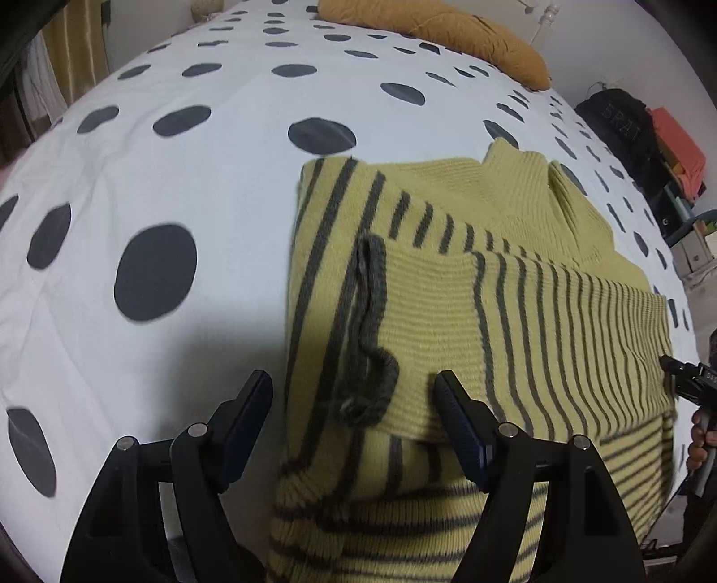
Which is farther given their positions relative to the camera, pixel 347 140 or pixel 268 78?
pixel 268 78

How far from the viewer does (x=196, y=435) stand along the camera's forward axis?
0.065 metres

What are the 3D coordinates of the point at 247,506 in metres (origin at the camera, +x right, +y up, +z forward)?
(-0.050, -0.095, 0.095)

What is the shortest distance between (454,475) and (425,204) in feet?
0.486

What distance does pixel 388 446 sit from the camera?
0.099 meters

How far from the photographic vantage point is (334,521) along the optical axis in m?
0.089

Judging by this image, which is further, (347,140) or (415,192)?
(347,140)

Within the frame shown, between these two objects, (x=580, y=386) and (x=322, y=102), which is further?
(x=322, y=102)

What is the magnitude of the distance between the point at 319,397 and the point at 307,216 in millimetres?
90

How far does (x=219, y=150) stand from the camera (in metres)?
0.176

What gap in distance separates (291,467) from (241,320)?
0.245 ft

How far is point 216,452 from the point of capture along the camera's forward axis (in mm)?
63

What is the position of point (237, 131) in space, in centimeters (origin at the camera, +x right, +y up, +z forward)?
(-10.0, 14.5, 18.8)

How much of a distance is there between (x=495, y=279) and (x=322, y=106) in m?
0.228

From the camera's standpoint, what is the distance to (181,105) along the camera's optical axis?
0.642 ft

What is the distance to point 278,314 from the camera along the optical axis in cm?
13.7

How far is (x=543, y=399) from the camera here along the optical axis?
0.134 m

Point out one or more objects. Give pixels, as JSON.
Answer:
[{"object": "orange pillow", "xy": [438, 31]}, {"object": "grey cuff", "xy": [367, 332]}]
